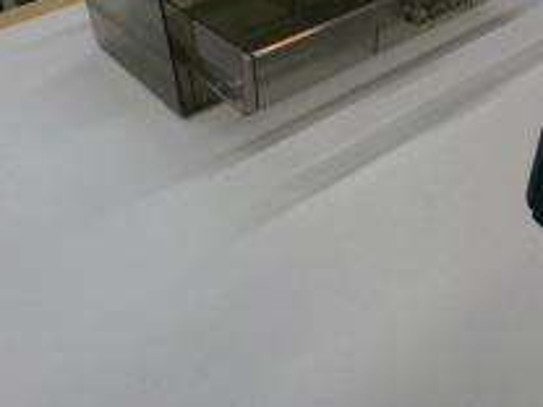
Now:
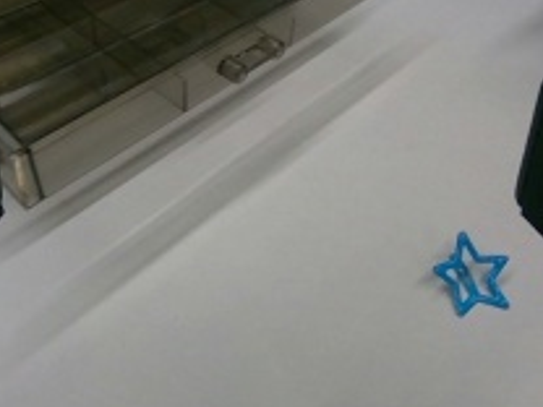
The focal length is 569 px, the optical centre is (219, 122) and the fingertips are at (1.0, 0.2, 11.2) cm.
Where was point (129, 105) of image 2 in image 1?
[330, 34]
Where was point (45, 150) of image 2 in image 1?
[264, 58]
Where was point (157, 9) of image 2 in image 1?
out of view
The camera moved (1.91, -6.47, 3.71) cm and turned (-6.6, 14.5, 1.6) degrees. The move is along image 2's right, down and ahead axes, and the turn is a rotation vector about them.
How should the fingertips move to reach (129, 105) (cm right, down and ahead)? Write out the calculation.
In image 1: (330, 34)
Lens distortion: small
Without the rotation = (330, 34) rotated by (6.6, -14.5, -1.6) degrees = (182, -34)
Shift in y = -34 - 105 = -139 px
Pixels from centre = -34 - 122 = -156 px
Depth = (focal length · move down - pixels from centre · move ahead) / shift = (569 · (-6.47) - (-156) · 3.71) / (-139) = (-3681.43 - (-578.76)) / (-139) = -3102.67 / (-139) = 22.3 cm
Right of the camera = (x - centre x) · depth / focal length = (129 - 219) · 22.3 / 569 = -3.5 cm
Down from the camera = (y - centre y) · depth / focal length = (105 - 122) · 22.3 / 569 = -0.7 cm
From the fingertips = (right, down, depth) - fingertips = (-3.5, -0.7, 22.3) - (1.0, 0.2, 11.2) = (-4.5, -0.9, 11.1) cm
Between the fingers? no
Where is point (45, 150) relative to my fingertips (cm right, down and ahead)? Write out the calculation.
In image 1: (264, 58)
Lens distortion: small
Without the rotation = (264, 58) rotated by (6.6, -14.5, -1.6) degrees = (115, -10)
Shift in y = -10 - 150 = -160 px
Pixels from centre = -10 - 122 = -132 px
Depth = (focal length · move down - pixels from centre · move ahead) / shift = (569 · (-6.47) - (-132) · 3.71) / (-160) = (-3681.43 - (-489.72)) / (-160) = -3191.71 / (-160) = 19.9 cm
Right of the camera = (x - centre x) · depth / focal length = (45 - 219) · 19.9 / 569 = -6.1 cm
Down from the camera = (y - centre y) · depth / focal length = (150 - 122) · 19.9 / 569 = 1.0 cm
From the fingertips = (right, down, depth) - fingertips = (-6.1, 1.0, 19.9) - (1.0, 0.2, 11.2) = (-7.1, 0.8, 8.7) cm
Between the fingers? no
